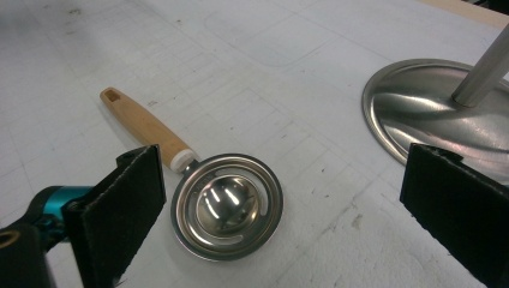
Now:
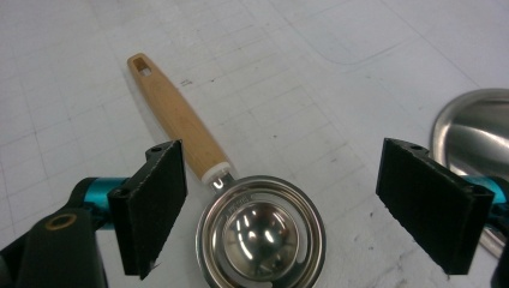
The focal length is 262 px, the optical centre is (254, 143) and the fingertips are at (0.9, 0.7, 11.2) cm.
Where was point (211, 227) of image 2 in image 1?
[183, 203]
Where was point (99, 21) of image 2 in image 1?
[74, 73]
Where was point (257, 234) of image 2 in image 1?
[223, 200]
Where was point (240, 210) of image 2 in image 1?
[207, 186]
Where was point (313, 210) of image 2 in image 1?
[269, 172]
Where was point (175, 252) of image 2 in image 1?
[155, 234]
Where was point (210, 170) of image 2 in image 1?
[175, 157]
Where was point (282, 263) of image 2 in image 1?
[247, 214]
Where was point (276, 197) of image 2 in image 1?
[237, 169]
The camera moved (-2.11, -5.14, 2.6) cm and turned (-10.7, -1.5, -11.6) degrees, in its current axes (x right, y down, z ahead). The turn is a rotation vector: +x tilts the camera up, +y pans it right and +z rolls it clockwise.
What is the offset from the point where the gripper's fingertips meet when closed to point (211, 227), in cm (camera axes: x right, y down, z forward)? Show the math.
In image 1: (183, 203)
Lens distortion: small
With the camera's turn undone = (183, 203) rotated by (10.7, 1.5, 11.6) degrees = (186, 139)
Parallax in y = 139 − 227 = -88 px
Pixels from centre = 139 − 143 = -4 px
Depth = (focal length × move down − pixels from centre × move ahead) ÷ parallax = (262 × (-5.14) − (-4) × 2.6) ÷ (-88) = (-1346.68 − (-10.4)) ÷ (-88) = -1336.28 ÷ (-88) = 15.2 cm
Right of the camera = (x − centre x) × depth ÷ focal length = (211 − 254) × 15.2 ÷ 262 = -2.5 cm
Down from the camera = (y − centre y) × depth ÷ focal length = (227 − 143) × 15.2 ÷ 262 = 4.9 cm
Offset = (right, down, depth) − fingertips = (-2.5, 4.9, 15.2) − (0.9, 0.7, 11.2) = (-3.4, 4.2, 4.0) cm
Is that point where the fingertips would close? no
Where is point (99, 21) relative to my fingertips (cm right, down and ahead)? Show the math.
In image 1: (74, 73)
Lens distortion: small
With the camera's turn undone = (74, 73) rotated by (10.7, 1.5, 11.6) degrees = (93, -19)
Parallax in y = -19 − 21 = -40 px
Pixels from centre = -19 − 143 = -162 px
Depth = (focal length × move down − pixels from centre × move ahead) ÷ parallax = (262 × (-5.14) − (-162) × 2.6) ÷ (-40) = (-1346.68 − (-421.2)) ÷ (-40) = -925.48 ÷ (-40) = 23.1 cm
Right of the camera ≈ -13.8 cm
Down from the camera ≈ -11.0 cm
Offset = (right, down, depth) − fingertips = (-13.8, -11.0, 23.1) − (0.9, 0.7, 11.2) = (-14.7, -11.7, 11.9) cm
Is that point where the fingertips would close? no
